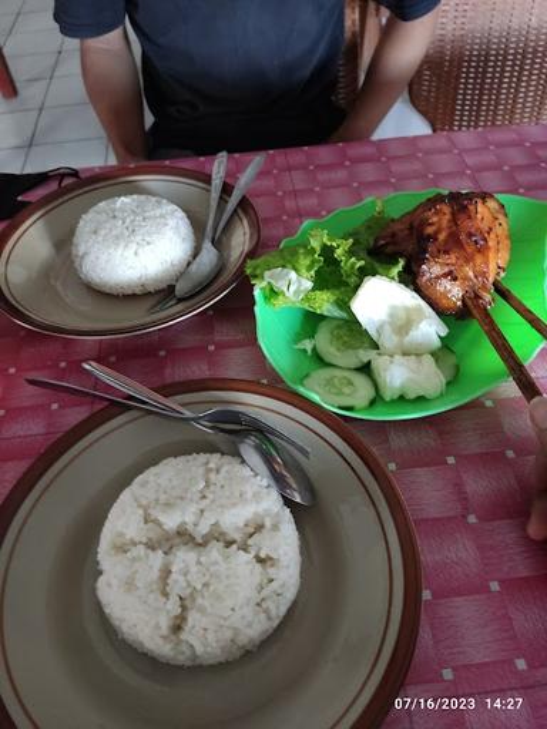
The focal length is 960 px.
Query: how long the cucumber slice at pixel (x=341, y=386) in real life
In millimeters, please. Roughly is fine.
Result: 46 millimetres
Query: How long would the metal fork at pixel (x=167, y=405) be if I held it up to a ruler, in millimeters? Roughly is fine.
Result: 174 millimetres
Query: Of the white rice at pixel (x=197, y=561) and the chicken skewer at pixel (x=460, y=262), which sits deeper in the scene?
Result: the chicken skewer
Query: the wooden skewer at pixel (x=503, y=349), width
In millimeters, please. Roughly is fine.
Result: 9 millimetres
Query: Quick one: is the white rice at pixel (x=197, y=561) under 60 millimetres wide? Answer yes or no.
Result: no
